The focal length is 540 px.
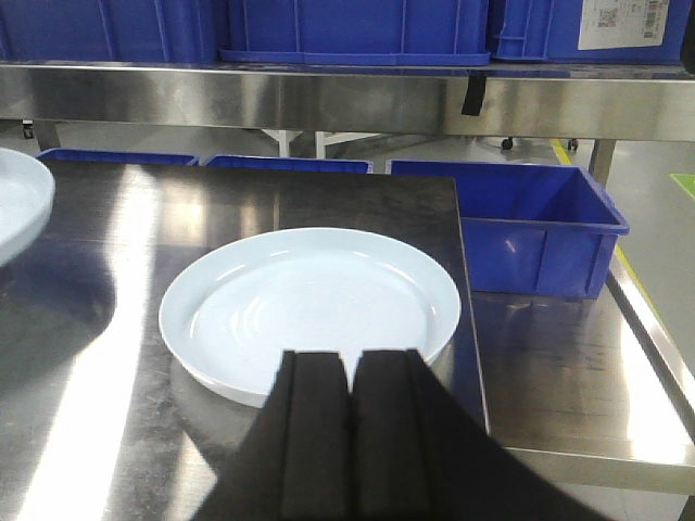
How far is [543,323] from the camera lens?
40.02 inches

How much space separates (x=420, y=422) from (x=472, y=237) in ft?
3.251

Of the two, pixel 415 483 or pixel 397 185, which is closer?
pixel 415 483

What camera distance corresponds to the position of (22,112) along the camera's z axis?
600 mm

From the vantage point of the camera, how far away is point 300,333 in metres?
0.328

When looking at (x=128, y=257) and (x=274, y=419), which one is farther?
(x=128, y=257)

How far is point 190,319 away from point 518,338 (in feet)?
2.559

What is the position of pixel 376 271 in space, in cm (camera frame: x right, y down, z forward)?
(2.0, 2.1, 38.9)

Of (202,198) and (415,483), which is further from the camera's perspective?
(202,198)

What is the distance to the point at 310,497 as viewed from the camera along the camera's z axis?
0.240 feet

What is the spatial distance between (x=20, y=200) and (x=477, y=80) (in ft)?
1.348

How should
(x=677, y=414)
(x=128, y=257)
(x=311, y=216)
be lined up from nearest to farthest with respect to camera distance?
(x=128, y=257), (x=311, y=216), (x=677, y=414)

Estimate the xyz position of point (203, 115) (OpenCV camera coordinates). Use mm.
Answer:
(-155, -136, 573)

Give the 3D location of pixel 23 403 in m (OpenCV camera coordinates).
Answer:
(-0.170, 0.084, 0.281)

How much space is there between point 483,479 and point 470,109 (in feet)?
1.629

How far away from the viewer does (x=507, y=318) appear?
1.039 m

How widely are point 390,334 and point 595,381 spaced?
687 millimetres

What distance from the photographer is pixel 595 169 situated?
3.954 feet

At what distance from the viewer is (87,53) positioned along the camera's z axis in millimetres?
637

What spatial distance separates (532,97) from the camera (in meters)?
0.522

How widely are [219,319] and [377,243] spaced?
128 mm

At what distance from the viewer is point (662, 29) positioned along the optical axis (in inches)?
26.31

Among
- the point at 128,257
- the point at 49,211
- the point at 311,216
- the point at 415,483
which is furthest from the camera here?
the point at 311,216
